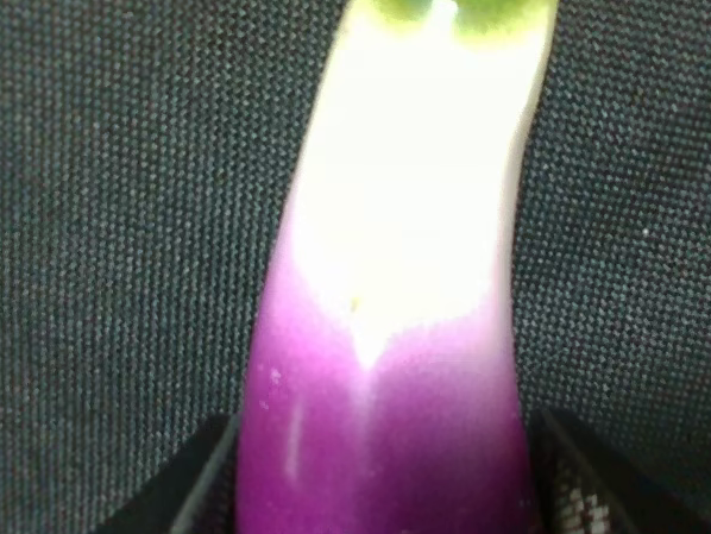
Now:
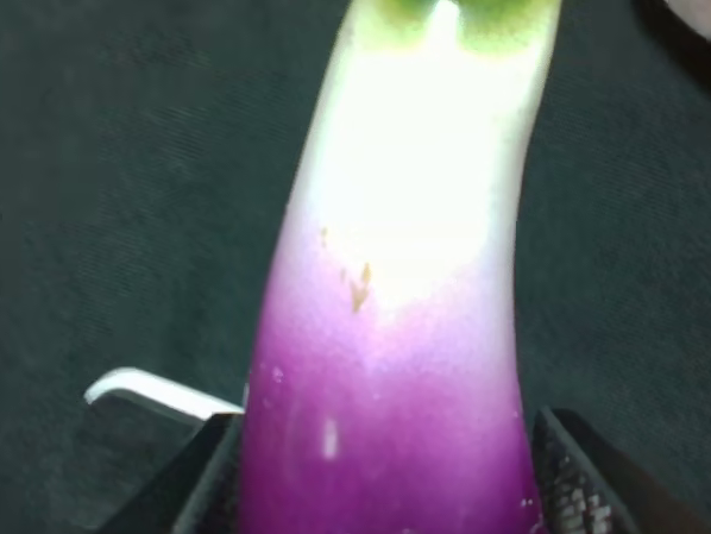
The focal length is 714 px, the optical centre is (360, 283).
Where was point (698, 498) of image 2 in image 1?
on the gripper
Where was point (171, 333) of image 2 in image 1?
out of view
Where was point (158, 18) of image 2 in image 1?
out of view
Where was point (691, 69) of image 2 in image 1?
out of view
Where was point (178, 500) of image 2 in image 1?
on the gripper
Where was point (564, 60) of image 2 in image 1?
out of view
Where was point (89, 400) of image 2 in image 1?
out of view
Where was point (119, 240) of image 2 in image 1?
out of view
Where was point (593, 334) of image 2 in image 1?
out of view
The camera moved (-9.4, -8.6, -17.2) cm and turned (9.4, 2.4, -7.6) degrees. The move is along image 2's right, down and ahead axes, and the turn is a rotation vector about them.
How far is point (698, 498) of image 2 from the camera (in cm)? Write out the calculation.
Match in image 1: it moves with the camera, so can't triangulate
Depth ≈ 8.9 cm
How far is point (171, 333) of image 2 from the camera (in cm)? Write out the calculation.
Match in image 1: out of view, so can't triangulate
Depth ≈ 29.9 cm
